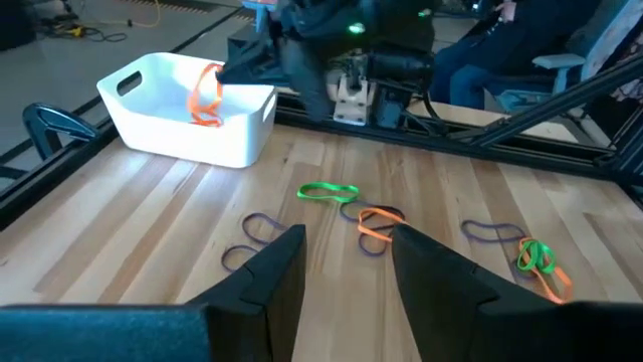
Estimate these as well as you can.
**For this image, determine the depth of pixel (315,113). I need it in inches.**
10.2 inches.

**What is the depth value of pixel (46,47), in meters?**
2.694 meters.

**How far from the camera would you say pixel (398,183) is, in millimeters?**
428 millimeters.

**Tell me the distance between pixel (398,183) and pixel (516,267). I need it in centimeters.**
16.4 centimeters.

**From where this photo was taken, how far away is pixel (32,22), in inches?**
114.4 inches.

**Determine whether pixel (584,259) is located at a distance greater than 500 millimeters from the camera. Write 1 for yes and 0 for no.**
0

